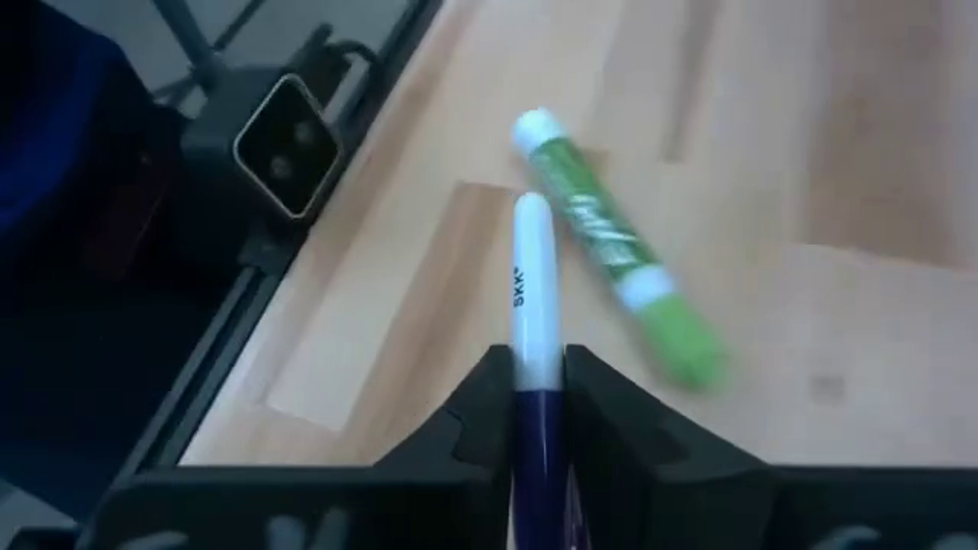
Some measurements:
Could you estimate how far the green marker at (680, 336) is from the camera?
about 14.6cm
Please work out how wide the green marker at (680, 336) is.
about 1.6cm
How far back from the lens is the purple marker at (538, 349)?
about 9.7cm
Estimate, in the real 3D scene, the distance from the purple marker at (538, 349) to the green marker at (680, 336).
about 6.8cm
